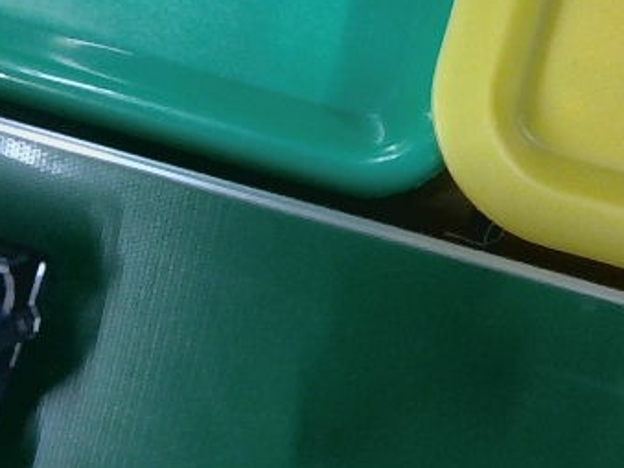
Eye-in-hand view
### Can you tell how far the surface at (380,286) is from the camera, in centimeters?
17.2

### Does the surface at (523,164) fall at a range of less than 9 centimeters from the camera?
no

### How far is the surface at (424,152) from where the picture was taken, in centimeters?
21.1

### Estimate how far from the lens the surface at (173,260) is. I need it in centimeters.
17.6

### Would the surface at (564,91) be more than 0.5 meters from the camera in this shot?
no

